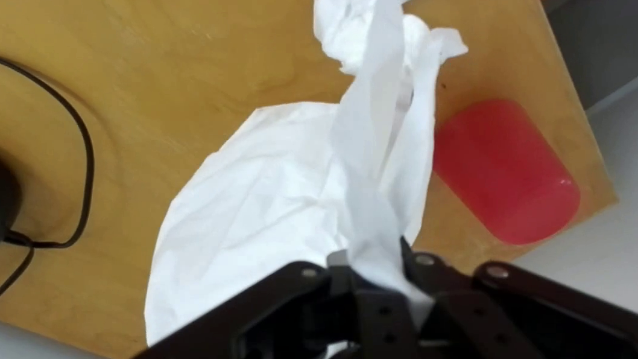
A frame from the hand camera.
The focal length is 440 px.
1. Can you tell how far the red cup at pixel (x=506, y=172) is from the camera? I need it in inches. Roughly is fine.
11 in
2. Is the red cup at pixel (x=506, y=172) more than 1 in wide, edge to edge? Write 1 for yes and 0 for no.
1
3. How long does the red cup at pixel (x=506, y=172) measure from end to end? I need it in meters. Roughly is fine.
0.10 m
